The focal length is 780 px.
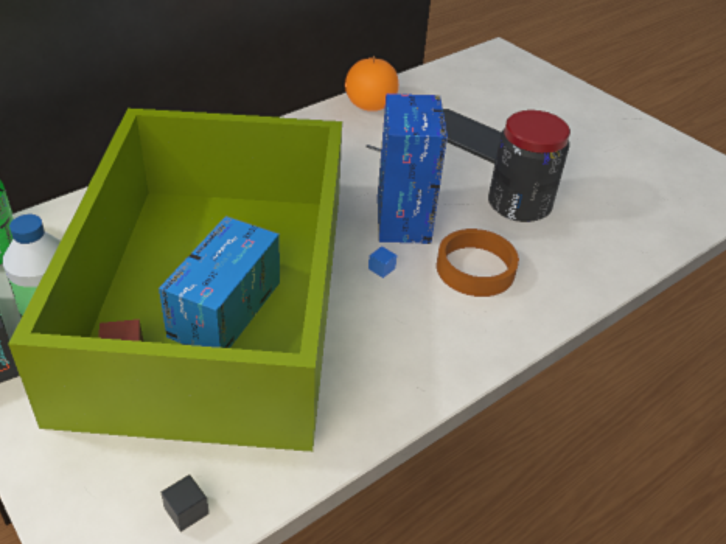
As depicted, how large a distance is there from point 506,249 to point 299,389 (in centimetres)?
36.3

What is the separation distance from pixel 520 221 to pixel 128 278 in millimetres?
483

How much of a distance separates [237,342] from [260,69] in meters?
0.653

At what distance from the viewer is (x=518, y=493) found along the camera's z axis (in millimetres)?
1712

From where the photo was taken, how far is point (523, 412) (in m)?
1.869

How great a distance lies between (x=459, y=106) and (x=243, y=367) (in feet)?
2.237

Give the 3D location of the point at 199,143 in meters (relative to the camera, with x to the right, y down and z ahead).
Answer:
(-0.199, -0.156, 0.938)

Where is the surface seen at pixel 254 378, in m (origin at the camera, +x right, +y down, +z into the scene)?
(-0.092, 0.090, 0.661)

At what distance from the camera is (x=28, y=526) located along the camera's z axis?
25.85 inches

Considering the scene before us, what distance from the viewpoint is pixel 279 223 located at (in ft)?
3.161

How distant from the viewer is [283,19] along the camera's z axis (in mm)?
1286

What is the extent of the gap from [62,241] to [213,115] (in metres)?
0.263

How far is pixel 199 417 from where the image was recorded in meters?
0.702

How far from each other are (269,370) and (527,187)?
447 millimetres

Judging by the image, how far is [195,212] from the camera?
97.0cm

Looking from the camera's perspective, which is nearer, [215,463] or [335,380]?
[215,463]

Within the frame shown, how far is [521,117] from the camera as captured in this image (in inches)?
37.46

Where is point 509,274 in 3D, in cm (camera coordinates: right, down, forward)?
(16.3, 0.2, 88.8)

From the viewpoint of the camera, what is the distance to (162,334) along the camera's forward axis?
81.8 cm
